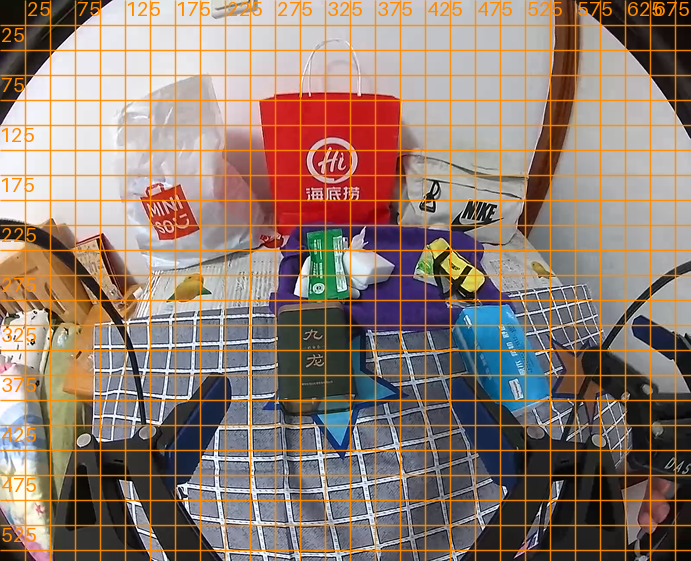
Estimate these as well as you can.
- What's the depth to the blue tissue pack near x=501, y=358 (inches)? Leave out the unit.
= 10.9
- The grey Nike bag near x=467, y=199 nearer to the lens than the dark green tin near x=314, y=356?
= No
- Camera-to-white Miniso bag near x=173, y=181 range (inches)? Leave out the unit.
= 11.7
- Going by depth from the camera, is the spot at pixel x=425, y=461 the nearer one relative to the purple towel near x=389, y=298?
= Yes
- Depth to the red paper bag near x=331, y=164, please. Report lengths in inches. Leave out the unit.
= 16.0
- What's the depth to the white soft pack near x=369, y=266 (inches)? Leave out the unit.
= 14.2
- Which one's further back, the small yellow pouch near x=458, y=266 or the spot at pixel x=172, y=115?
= small yellow pouch near x=458, y=266
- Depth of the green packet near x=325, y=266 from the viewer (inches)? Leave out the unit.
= 14.9
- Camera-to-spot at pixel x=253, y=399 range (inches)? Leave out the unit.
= 11.5
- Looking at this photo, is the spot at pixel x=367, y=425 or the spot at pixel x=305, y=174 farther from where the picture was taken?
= spot at pixel x=305, y=174
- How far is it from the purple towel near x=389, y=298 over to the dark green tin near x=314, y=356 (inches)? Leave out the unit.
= 6.9
